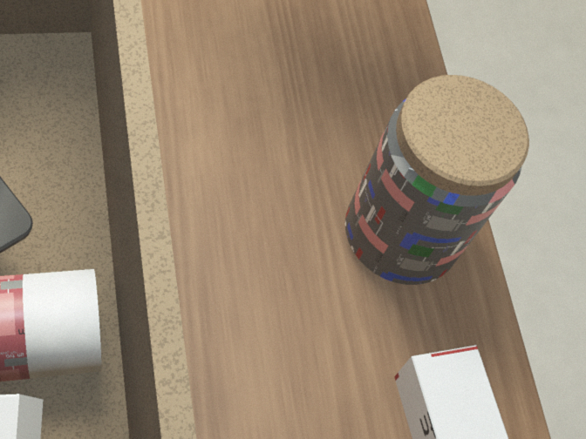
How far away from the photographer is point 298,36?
71.7 cm

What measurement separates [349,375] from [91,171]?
21.9 cm

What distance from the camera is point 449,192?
527 mm

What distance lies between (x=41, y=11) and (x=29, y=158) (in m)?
0.109

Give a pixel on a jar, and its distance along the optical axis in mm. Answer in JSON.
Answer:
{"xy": [435, 178], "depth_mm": 519}

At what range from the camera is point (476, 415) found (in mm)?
552

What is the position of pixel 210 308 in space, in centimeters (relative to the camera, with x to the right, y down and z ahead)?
(-5.3, 5.7, 59.6)

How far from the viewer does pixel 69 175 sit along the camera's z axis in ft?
2.033

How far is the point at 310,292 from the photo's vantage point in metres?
0.614

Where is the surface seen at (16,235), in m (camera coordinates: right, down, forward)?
(-0.159, 0.009, 0.532)

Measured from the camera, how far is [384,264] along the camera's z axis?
60.8 cm

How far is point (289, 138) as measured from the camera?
67.0cm

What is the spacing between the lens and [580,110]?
5.695 feet
